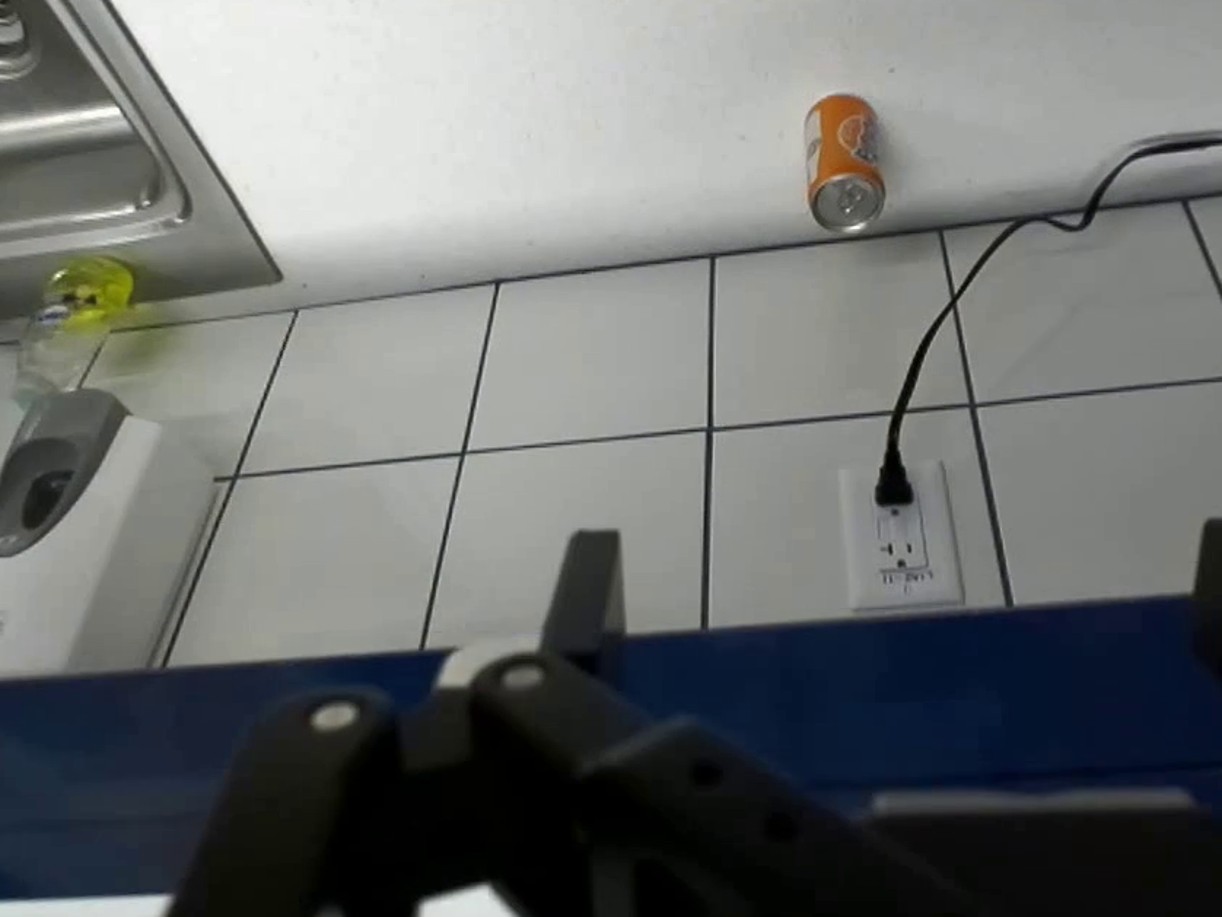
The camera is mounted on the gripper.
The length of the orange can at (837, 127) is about 10.6 cm.
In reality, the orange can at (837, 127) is 5.1 cm wide.
